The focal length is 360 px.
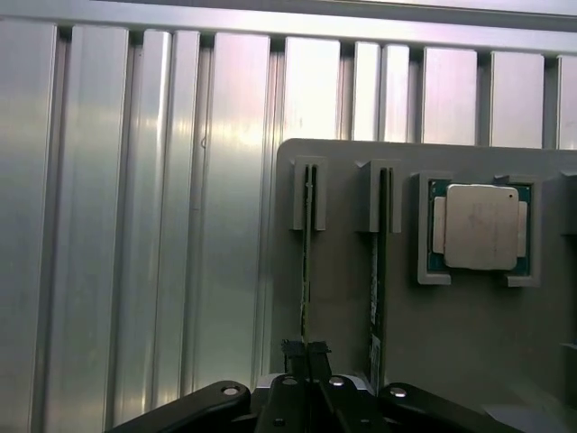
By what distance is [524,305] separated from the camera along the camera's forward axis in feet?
0.628

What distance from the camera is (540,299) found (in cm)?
19.2

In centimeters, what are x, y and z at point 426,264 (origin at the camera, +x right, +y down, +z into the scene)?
(7.1, 2.3, 18.2)

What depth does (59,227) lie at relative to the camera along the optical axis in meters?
0.193

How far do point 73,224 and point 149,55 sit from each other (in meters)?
0.103

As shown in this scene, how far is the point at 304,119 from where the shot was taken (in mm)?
199

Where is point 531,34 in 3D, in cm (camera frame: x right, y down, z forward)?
(14.3, -10.9, 20.6)

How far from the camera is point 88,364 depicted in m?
0.191

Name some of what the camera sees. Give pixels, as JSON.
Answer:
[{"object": "ram", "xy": [306, 271]}]

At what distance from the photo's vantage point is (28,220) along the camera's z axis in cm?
19.2

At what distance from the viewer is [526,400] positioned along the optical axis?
191 mm

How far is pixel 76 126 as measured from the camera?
195 millimetres

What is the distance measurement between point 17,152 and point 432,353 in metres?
0.251

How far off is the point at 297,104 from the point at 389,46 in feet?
0.208

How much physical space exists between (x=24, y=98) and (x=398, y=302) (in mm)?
233
